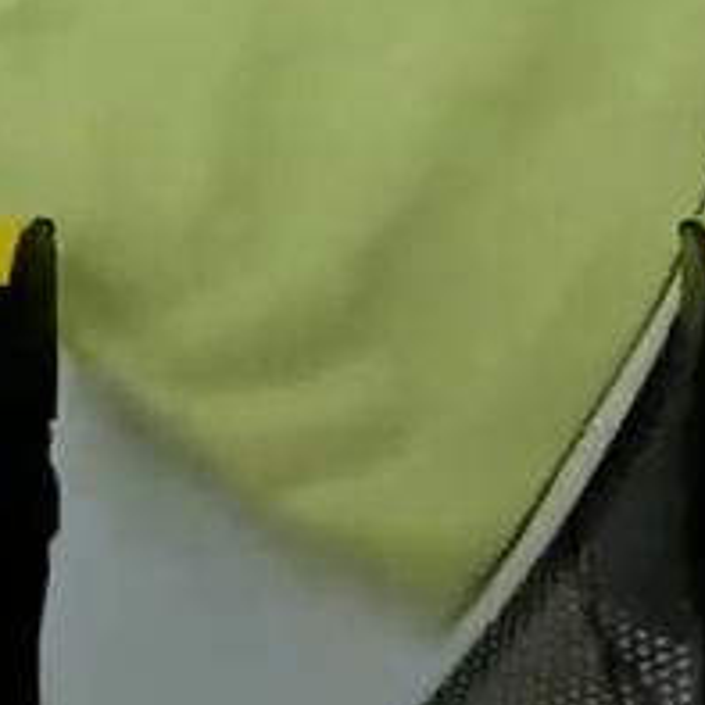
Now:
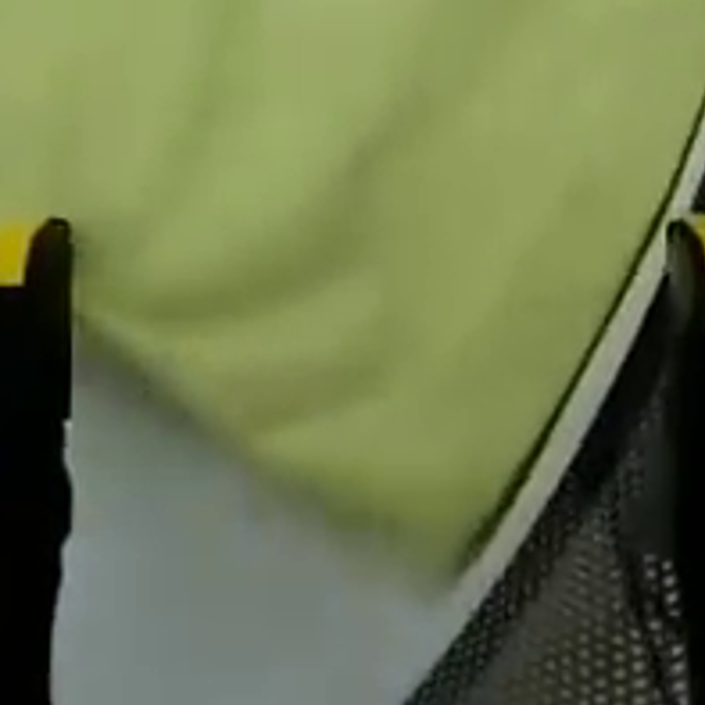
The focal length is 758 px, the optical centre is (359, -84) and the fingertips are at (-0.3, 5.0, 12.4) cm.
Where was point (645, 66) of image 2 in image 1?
[652, 162]
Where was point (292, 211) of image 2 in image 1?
[314, 286]
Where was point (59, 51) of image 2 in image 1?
[92, 118]
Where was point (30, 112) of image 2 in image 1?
[60, 173]
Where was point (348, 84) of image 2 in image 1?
[373, 168]
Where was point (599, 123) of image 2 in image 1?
[607, 214]
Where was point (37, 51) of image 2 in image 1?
[70, 116]
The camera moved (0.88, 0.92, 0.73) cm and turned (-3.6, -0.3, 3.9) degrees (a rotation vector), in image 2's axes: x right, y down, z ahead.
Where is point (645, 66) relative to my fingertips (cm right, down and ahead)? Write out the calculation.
In image 1: (652, 162)
Lens distortion: too large to triangulate
Depth by eye ≈ 14.1 cm
Right of the camera ≈ 5.7 cm
Down from the camera ≈ 3.0 cm
From the fingertips = (right, down, depth) - fingertips = (5.7, 3.0, 14.1) - (-0.3, 5.0, 12.4) = (6.0, -2.0, 1.7) cm
Between the fingers? no
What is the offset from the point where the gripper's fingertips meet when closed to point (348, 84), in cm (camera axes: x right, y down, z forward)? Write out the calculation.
In image 1: (373, 168)
Lens distortion: small
Without the rotation = (373, 168) rotated by (3.6, 0.3, -3.9) degrees = (392, 115)
Disparity in x = 392 - 348 = 44 px
Pixels from centre = 392 - 359 = 33 px
Depth = (focal length * move right - pixels from centre * move ahead) / disparity = (758 * 0.88 - 33 * 0.73) / 44 = (667.04 - 24.09) / 44 = 642.95 / 44 = 14.6 cm
Right of the camera = (x - centre x) * depth / focal length = (348 - 359) * 14.6 / 758 = -0.2 cm
Down from the camera = (y - centre y) * depth / focal length = (84 - (-84)) * 14.6 / 758 = 3.2 cm
From the fingertips = (right, down, depth) - fingertips = (-0.2, 3.2, 14.6) - (-0.3, 5.0, 12.4) = (0.1, -1.8, 2.2) cm
Between the fingers? no
